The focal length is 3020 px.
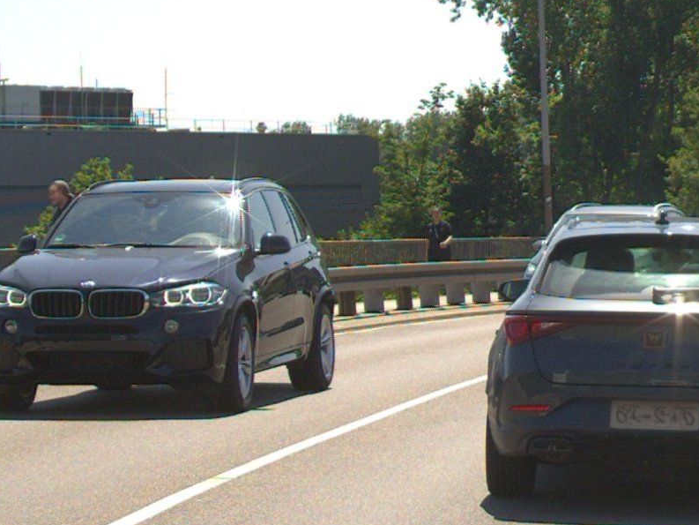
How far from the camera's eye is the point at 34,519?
580 inches

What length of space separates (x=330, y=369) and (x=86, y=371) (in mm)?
3381

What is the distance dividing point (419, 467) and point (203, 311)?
4.64 meters

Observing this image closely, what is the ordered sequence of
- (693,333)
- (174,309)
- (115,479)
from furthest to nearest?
(174,309)
(115,479)
(693,333)

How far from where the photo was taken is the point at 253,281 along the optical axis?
73.9 ft

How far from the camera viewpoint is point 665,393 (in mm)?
13961

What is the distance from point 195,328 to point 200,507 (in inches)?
280

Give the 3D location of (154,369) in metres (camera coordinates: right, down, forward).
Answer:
(-1.44, 0.78, 22.47)

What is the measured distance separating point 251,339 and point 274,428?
54.9 inches

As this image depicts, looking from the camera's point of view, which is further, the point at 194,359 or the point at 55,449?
the point at 194,359

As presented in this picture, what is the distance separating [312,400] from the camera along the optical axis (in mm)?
24370

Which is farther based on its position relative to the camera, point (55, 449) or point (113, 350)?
point (113, 350)

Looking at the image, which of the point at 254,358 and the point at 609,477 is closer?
the point at 609,477

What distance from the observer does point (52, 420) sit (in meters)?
21.8

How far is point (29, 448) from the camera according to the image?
19137mm

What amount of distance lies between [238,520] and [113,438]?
5527 millimetres

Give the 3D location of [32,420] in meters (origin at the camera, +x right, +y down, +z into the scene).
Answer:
(-2.28, 1.12, 21.85)

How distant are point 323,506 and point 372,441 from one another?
460 cm

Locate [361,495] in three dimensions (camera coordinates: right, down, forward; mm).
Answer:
(63, 1217, 15913)

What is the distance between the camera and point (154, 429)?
20.8 metres

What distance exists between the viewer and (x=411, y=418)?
875 inches

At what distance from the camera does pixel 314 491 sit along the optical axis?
16302mm

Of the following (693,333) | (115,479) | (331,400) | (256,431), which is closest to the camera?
(693,333)
